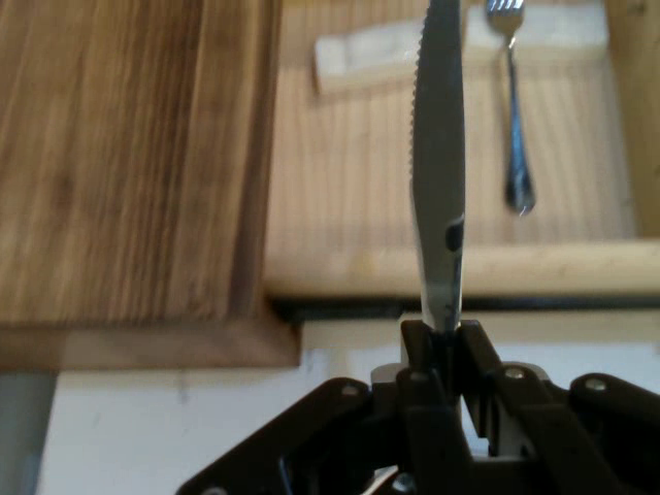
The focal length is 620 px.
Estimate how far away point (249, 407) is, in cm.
45.4
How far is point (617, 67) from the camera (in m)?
0.48
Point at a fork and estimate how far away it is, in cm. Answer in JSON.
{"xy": [521, 201], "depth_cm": 44.8}
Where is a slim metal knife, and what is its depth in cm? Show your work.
Position in the image: (438, 129)
Endpoints: (413, 166), (464, 166)
Size in pixels = 464 − 413 = 51 px
Actual size ≈ 1.2 cm
Depth = focal length × actual size / size in pixels = 620 × 1.2 / 51 = 14.6 cm
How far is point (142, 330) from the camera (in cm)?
35.7
